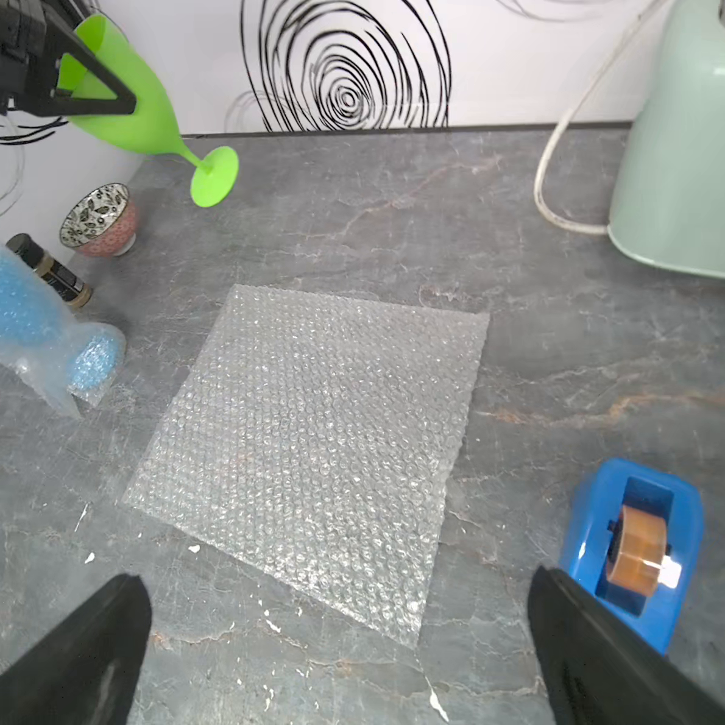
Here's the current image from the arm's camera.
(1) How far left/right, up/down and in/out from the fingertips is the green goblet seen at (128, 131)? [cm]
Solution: 20.9 cm left, 9.5 cm up and 38.6 cm forward
